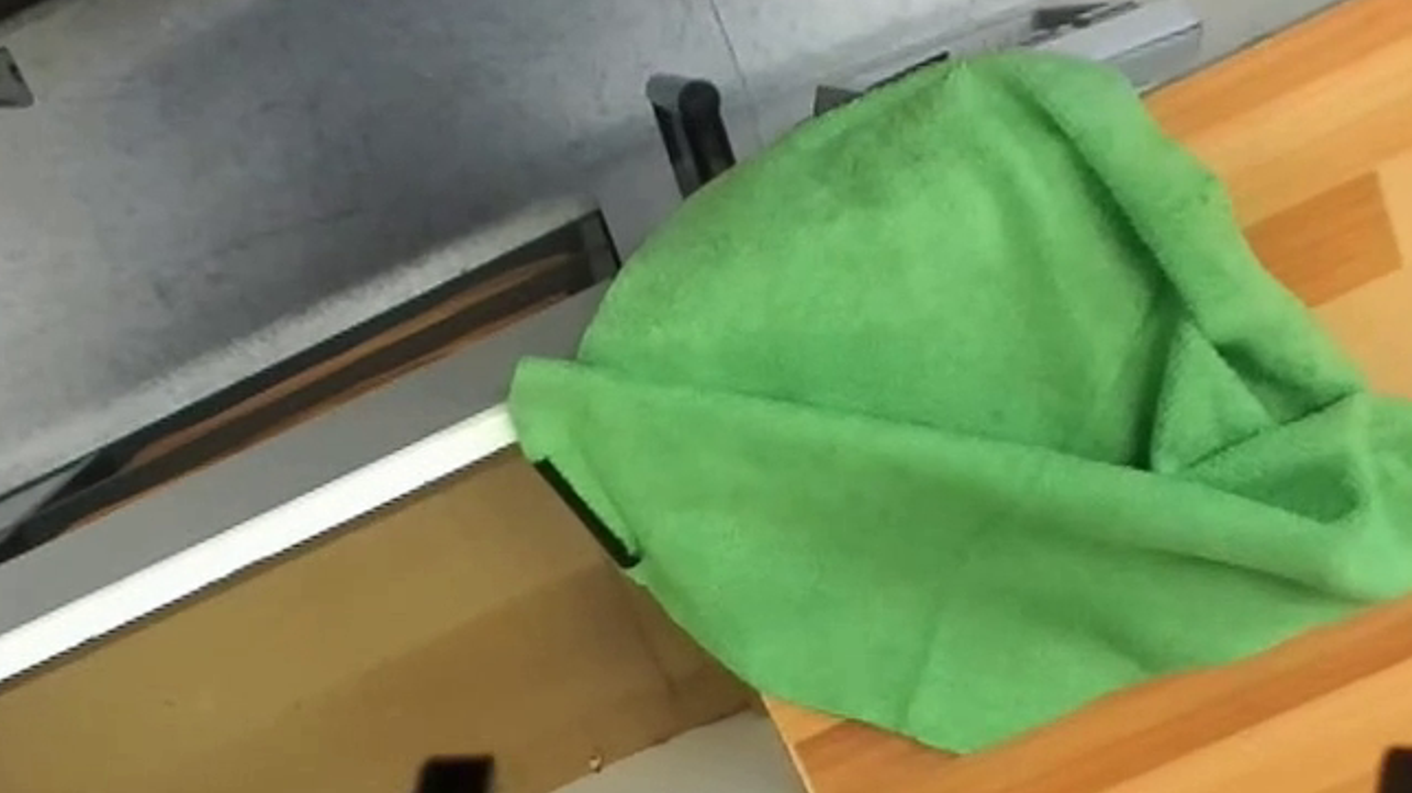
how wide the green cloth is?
0.20 meters

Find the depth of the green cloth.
0.43 meters

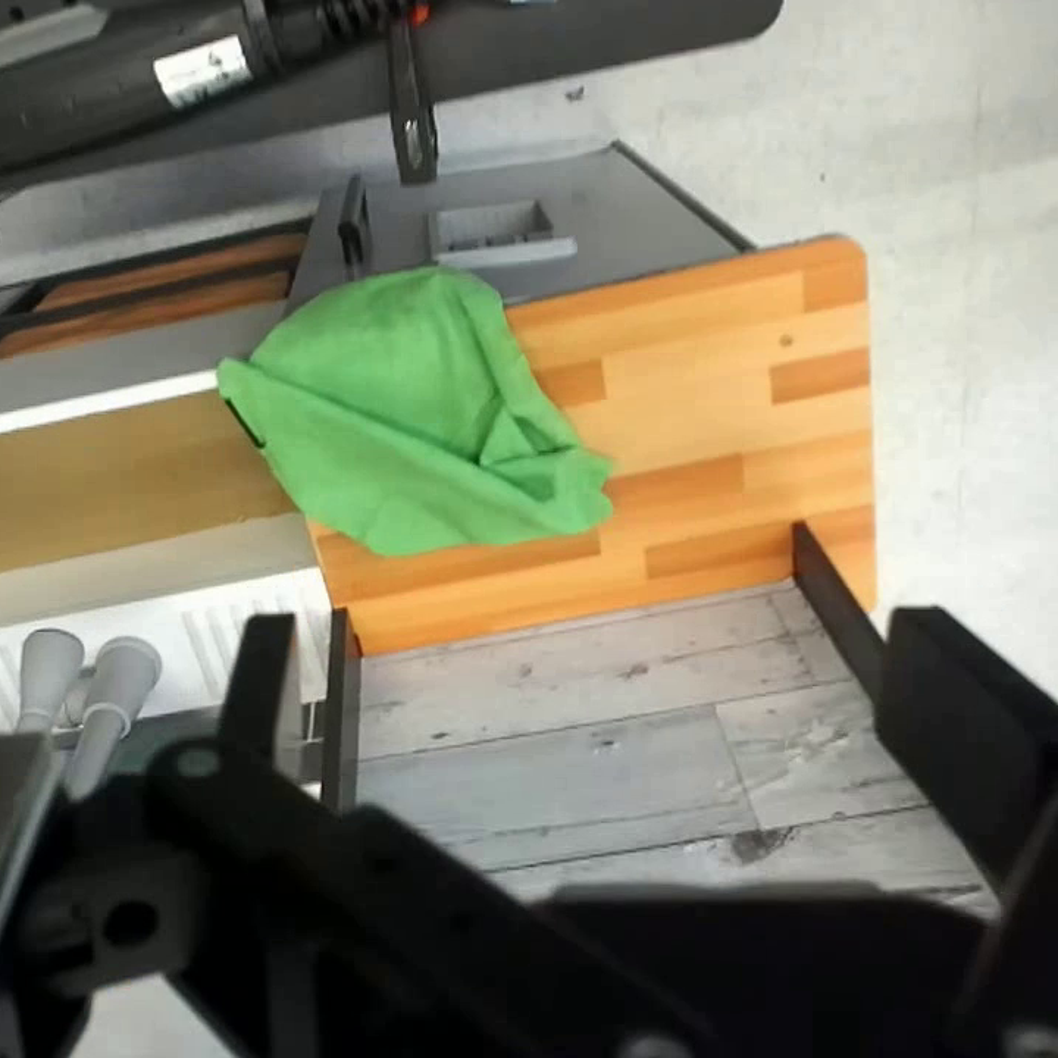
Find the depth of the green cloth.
0.69 meters

